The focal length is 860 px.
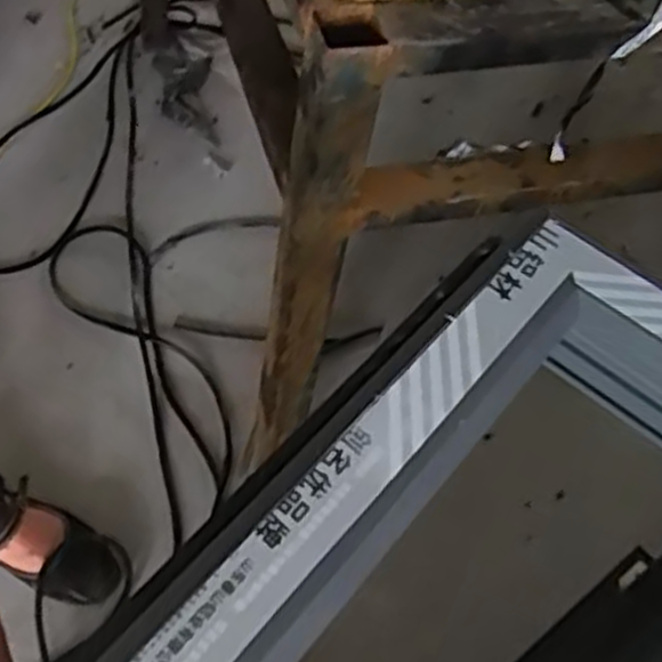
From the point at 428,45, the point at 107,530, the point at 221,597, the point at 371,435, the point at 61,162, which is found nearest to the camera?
the point at 221,597

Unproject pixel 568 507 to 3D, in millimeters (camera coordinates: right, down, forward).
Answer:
(314, 231, 1201)

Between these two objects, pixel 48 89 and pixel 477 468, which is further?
pixel 48 89

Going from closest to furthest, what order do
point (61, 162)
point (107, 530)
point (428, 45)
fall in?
point (428, 45) < point (107, 530) < point (61, 162)

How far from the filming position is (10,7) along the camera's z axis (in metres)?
1.588

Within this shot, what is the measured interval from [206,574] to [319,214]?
1.435 ft

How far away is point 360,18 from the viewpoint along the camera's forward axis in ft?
1.936

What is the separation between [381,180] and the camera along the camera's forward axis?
724mm

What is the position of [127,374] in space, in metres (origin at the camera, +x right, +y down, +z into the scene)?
(-0.291, 0.062, 1.229)

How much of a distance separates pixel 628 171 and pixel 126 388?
0.741 meters

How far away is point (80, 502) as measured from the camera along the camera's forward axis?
1096mm

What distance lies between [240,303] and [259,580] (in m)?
1.011

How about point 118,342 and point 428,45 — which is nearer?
point 428,45

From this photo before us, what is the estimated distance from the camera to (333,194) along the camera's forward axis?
69.1cm

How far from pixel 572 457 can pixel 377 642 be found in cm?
36.6

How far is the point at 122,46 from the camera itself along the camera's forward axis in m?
1.552

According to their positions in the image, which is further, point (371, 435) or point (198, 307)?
point (198, 307)

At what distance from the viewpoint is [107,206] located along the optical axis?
1399 millimetres

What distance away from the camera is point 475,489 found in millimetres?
1236

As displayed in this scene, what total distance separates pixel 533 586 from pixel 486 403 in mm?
871

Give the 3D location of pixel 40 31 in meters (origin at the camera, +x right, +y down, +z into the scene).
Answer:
(-0.560, -0.576, 1.588)

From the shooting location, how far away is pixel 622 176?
2.504 feet

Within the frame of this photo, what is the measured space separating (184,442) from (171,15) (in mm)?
904
